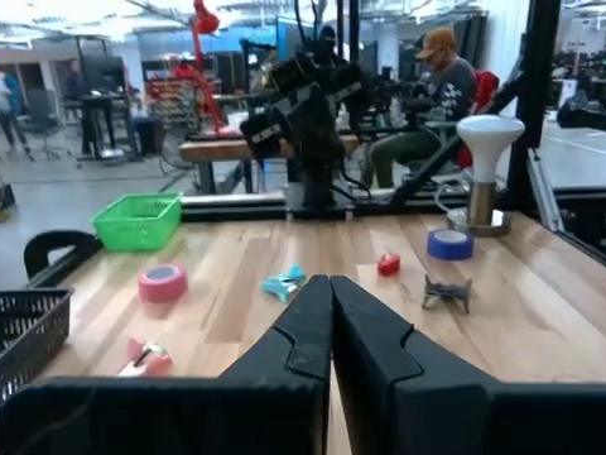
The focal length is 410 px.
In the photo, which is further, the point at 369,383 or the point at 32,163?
the point at 32,163

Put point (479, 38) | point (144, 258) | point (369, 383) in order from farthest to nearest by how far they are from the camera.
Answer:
1. point (479, 38)
2. point (144, 258)
3. point (369, 383)

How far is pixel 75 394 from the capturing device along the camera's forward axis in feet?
0.113

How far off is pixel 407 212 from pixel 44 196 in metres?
3.806

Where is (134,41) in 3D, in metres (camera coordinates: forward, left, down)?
(3.976, 1.663, -1.835)

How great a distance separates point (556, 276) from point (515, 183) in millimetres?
268

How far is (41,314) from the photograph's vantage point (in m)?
0.437

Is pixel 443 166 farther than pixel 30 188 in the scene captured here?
No

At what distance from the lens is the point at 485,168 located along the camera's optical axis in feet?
2.135

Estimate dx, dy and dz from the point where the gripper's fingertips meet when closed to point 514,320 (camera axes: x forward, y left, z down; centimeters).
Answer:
(32.9, -21.8, 7.9)

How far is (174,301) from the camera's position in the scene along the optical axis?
1.648 feet

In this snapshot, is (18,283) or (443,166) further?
(18,283)

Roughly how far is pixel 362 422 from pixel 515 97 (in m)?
0.773

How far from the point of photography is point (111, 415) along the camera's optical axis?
3.5cm

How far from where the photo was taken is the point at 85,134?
165.93 inches

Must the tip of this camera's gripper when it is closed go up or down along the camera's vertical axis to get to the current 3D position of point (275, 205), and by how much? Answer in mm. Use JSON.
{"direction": "up", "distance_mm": 64}

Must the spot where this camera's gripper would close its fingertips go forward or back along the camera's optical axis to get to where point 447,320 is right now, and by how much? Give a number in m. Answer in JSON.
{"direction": "forward", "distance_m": 0.335}

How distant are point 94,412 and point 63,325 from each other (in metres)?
0.448

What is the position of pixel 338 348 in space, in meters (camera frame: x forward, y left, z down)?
(0.090, -0.008, 0.027)

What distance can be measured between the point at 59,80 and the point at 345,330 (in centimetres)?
503.9

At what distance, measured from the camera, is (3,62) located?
396.0 cm

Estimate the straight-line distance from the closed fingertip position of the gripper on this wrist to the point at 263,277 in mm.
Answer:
452

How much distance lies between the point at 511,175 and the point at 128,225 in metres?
0.672

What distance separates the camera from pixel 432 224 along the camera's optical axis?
0.723 meters

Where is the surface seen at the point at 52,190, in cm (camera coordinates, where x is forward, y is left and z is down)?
(378.5, 237.4, -35.2)

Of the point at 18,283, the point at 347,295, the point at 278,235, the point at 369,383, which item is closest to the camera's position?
the point at 369,383

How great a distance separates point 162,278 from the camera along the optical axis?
19.90 inches
